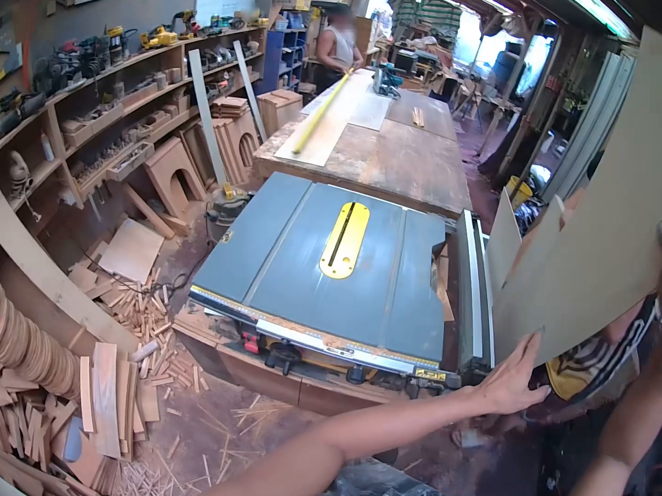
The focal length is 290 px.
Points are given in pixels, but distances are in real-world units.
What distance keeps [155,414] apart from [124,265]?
0.953 metres

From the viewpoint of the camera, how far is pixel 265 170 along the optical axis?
3.793 feet

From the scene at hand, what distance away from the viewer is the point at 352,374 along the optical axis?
0.638 m

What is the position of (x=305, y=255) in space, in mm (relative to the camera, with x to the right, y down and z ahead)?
(-71, 21, 801)

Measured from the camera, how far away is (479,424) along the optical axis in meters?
1.192

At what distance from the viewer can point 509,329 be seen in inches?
23.99

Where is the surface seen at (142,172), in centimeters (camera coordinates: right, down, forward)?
(-135.2, -53.8, 165.9)

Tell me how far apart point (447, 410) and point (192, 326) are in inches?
35.22

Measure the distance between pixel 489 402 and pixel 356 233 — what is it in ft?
2.130

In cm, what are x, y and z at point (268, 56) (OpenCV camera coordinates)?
(-72.8, -211.0, 257.7)

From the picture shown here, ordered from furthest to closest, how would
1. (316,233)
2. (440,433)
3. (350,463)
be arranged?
(440,433) → (316,233) → (350,463)

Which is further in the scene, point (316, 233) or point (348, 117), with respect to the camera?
point (348, 117)

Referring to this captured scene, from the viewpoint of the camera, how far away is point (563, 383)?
64.2 cm

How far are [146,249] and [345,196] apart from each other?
154.8 centimetres

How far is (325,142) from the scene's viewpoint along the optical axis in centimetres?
129.8

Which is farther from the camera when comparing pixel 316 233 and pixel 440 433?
pixel 440 433

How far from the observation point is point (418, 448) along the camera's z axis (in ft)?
3.740

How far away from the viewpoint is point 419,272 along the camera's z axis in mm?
820

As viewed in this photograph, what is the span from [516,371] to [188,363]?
5.041ft

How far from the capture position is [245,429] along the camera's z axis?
1161 millimetres

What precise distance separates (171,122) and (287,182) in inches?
49.59

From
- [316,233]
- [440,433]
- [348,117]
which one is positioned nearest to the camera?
[316,233]

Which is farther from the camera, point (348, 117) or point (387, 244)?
point (348, 117)
